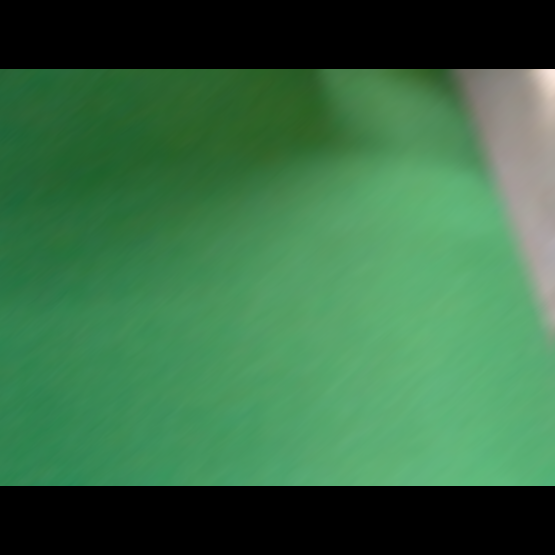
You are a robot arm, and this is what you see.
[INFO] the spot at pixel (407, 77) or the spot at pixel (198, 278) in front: The spot at pixel (198, 278)
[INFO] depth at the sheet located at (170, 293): 0.069m
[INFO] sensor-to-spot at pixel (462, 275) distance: 0.109m
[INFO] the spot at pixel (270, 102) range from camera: 0.085m
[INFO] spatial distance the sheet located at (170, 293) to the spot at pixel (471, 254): 0.069m
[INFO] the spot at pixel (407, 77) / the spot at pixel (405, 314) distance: 0.049m
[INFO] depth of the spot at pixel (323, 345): 0.082m
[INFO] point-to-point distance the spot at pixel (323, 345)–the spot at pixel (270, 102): 0.038m
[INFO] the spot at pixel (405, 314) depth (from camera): 0.095m
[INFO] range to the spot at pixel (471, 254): 0.113m
